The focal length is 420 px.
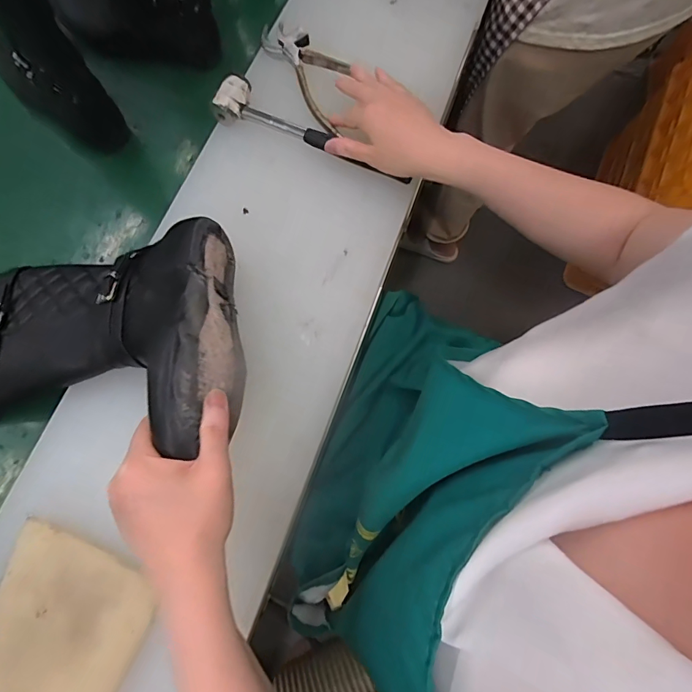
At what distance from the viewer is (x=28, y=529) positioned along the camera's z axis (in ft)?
1.200

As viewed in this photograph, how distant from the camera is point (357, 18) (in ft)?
1.937

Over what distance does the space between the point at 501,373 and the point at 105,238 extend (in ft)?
1.536

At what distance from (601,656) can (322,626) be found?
0.375 metres

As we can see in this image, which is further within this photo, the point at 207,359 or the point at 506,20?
the point at 506,20

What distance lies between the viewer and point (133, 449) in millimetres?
273

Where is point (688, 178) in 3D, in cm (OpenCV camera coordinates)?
(67.4, -32.9, 82.9)

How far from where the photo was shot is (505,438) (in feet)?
0.793

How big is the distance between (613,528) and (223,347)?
0.265 meters

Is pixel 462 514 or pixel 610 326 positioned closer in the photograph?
pixel 462 514

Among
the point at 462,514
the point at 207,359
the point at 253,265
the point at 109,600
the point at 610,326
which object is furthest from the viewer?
the point at 253,265

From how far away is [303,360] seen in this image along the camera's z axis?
1.406 feet

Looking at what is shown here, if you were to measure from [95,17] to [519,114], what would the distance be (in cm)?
71.8

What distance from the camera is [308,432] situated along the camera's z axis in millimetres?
425

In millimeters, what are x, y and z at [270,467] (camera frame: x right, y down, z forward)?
(-74, 119, 411)

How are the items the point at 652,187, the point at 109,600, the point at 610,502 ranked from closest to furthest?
the point at 610,502 < the point at 109,600 < the point at 652,187

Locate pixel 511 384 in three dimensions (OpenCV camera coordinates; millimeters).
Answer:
(113, 26, 287)

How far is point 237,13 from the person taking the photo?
2.399 ft

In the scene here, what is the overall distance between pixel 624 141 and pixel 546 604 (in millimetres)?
1055

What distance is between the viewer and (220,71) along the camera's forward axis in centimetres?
56.6

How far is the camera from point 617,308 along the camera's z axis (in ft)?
0.898

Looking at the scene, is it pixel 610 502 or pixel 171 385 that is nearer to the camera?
pixel 610 502

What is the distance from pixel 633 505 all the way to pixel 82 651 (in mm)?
408
